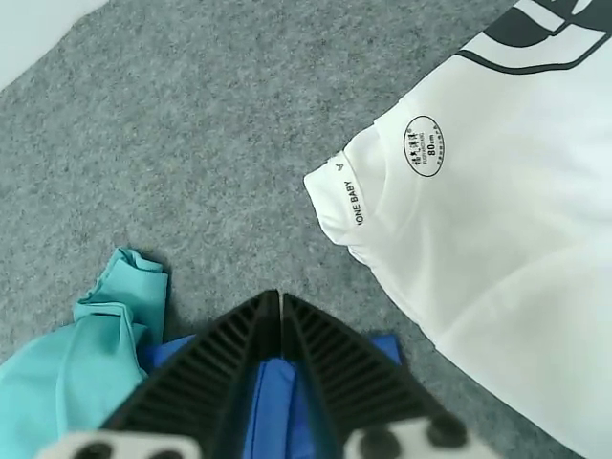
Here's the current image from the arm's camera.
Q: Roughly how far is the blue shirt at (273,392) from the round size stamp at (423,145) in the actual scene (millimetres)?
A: roughly 153 millimetres
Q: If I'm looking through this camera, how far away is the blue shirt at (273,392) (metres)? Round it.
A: roughly 0.23 metres
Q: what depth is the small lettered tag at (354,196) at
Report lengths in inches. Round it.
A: roughly 9 inches
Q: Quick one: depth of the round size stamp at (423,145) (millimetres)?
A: roughly 227 millimetres
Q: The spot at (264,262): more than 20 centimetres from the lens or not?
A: yes
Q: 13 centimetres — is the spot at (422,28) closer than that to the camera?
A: no
